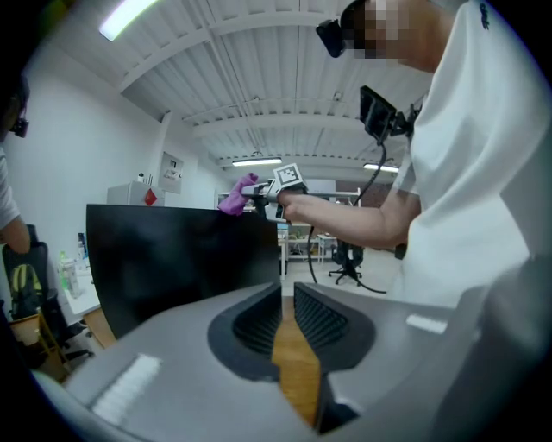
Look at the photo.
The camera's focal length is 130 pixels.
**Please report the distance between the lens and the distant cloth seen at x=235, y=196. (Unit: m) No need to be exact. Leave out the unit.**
0.4

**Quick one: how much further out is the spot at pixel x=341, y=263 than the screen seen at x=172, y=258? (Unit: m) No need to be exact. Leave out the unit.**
1.6

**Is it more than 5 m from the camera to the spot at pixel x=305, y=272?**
Nope

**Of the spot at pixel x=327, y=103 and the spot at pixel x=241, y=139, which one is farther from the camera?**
spot at pixel x=241, y=139

